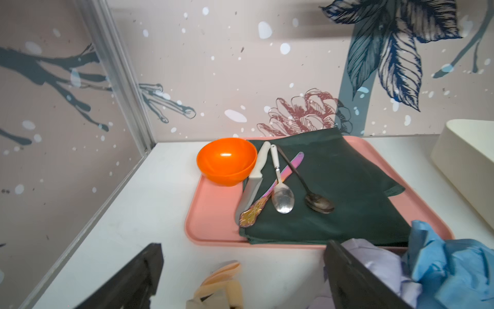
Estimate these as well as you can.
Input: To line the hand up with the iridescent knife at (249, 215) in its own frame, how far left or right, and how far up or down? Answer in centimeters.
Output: right 0.9 centimeters, down 11.9 centimeters
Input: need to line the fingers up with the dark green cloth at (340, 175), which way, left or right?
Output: right
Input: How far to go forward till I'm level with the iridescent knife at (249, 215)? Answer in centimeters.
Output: approx. 13.9 centimeters
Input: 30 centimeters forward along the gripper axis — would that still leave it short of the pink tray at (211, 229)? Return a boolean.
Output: false
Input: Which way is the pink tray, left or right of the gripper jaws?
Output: left
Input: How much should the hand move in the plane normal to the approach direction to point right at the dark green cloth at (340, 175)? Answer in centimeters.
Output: right 18.4 centimeters, down 10.0 centimeters
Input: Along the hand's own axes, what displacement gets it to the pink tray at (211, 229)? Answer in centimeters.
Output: left 5.0 centimeters, down 13.3 centimeters, forward 12.6 centimeters
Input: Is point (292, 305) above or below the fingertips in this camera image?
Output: below
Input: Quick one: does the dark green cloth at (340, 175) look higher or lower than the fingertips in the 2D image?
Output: higher
